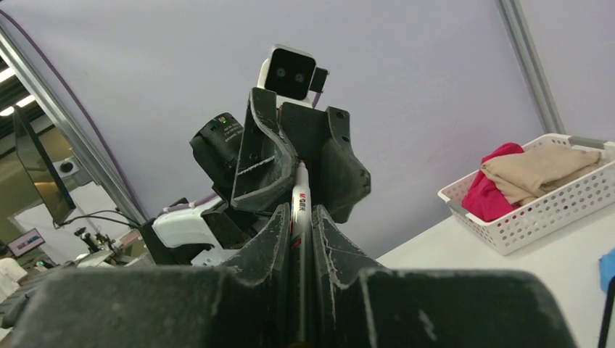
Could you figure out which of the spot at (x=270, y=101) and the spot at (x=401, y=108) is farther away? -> The spot at (x=401, y=108) is more distant.
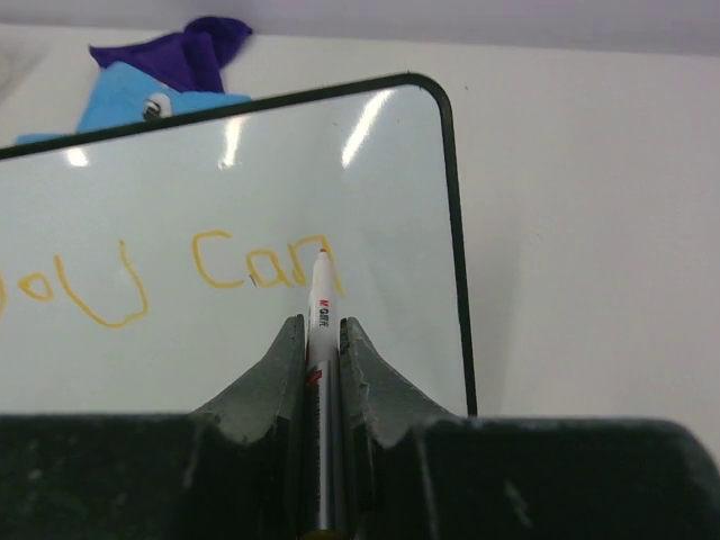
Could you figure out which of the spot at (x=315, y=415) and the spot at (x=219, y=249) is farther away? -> The spot at (x=219, y=249) is more distant.
